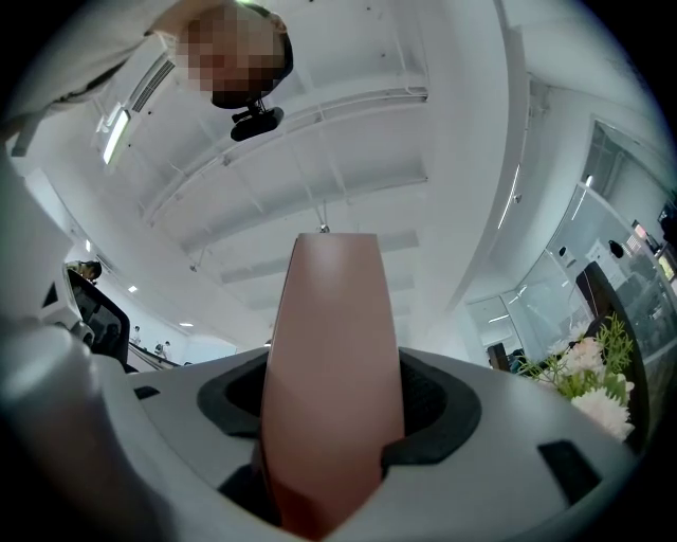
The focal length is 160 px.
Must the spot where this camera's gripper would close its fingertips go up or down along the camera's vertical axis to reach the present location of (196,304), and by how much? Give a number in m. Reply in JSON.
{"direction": "down", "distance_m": 1.075}

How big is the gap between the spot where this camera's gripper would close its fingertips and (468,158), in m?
1.938

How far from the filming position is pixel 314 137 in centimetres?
180.9

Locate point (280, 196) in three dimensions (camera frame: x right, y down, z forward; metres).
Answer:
(-0.956, -1.234, 2.519)

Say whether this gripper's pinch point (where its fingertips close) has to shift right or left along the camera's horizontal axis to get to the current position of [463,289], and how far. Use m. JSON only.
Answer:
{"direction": "right", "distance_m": 1.832}

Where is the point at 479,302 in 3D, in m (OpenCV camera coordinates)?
(2.870, 0.683, 2.523)

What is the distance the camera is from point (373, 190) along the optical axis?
2270 mm

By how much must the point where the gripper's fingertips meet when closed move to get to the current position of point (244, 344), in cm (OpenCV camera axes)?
(-340.6, 279.5, 502.1)

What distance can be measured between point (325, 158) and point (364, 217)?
126.8 centimetres

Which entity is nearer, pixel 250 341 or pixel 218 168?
pixel 218 168

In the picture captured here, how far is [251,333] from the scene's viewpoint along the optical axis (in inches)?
204.24

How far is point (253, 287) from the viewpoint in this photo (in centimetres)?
438.6

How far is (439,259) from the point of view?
7.776ft

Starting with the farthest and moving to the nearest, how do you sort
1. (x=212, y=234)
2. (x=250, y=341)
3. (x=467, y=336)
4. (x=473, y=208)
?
(x=250, y=341) > (x=212, y=234) > (x=467, y=336) > (x=473, y=208)

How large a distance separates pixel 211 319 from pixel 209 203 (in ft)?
12.624

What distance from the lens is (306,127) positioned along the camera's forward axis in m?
1.568

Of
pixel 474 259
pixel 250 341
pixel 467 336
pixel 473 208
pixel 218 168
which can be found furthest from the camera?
pixel 250 341

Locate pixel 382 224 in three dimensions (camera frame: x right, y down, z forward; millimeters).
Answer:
(904, -853, 3013)

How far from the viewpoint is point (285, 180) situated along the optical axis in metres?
2.303

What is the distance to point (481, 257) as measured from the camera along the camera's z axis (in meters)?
1.445

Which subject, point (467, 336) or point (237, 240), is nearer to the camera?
point (467, 336)

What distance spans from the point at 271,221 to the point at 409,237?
279.6 cm

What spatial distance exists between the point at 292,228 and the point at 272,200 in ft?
2.129

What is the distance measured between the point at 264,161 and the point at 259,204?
0.784m

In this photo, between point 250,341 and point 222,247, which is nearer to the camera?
point 222,247

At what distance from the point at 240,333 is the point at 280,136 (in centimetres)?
591.2

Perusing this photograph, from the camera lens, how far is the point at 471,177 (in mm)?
1137
